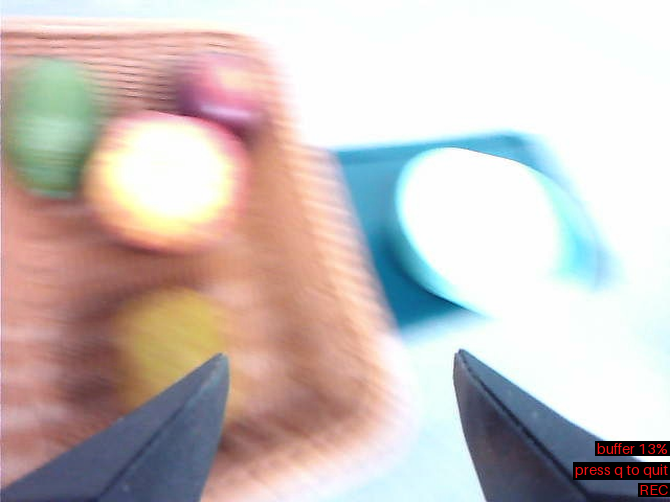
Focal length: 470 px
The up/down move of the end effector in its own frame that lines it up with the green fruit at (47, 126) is 5 cm up.
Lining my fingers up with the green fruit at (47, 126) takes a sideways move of 16 cm left.
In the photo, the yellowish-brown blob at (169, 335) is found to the left of the gripper.
